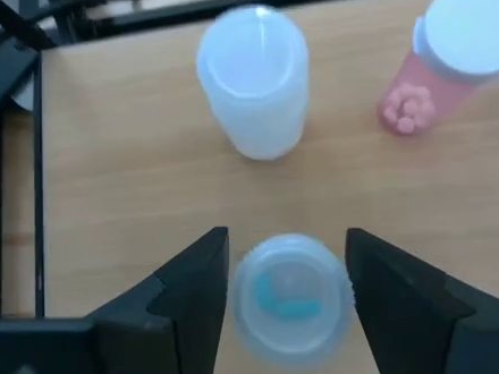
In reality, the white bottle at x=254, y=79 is 3.2 cm wide.
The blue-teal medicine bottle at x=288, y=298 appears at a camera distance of 9.2 cm.
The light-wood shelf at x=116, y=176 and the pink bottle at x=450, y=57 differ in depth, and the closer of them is the pink bottle.
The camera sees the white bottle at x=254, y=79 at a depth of 10.1 cm.
